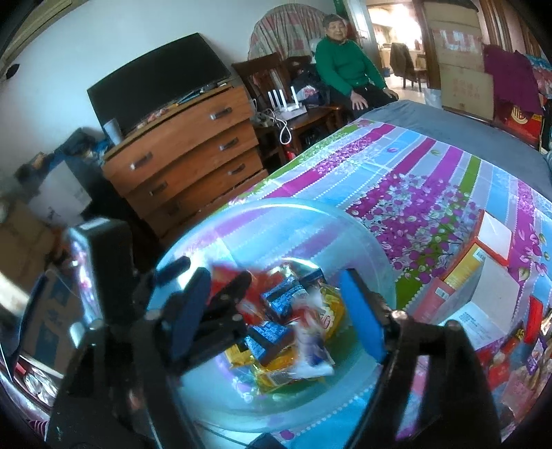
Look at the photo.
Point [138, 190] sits 0.883 m from the camera.
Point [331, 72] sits 1.215 m from the camera.
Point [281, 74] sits 1.435 m from the camera.
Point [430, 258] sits 0.316 m from the camera.
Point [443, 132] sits 0.598 m from the camera.
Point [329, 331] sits 0.251 m from the camera.
